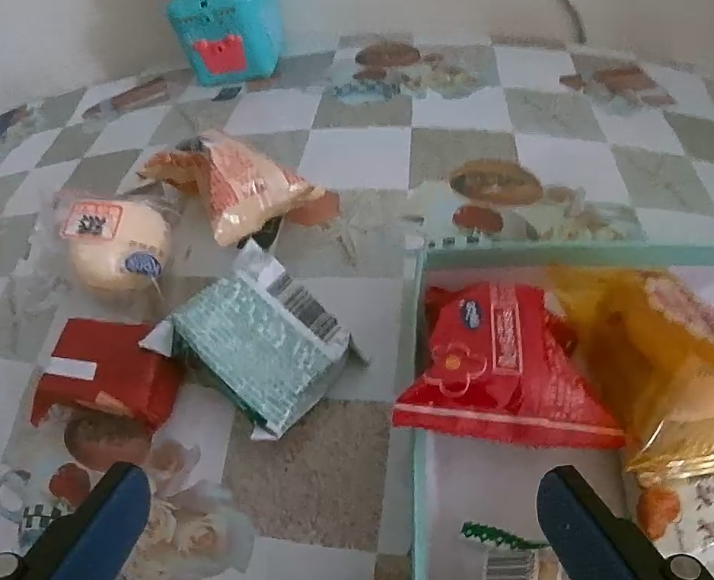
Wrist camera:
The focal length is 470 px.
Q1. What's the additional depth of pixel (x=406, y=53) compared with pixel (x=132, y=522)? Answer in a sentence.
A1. From the camera, pixel (x=406, y=53) is more distant than pixel (x=132, y=522) by 271 mm.

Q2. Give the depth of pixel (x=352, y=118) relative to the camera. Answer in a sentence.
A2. The range from the camera to pixel (x=352, y=118) is 305 mm.

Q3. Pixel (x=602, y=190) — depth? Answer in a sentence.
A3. The depth of pixel (x=602, y=190) is 245 mm.

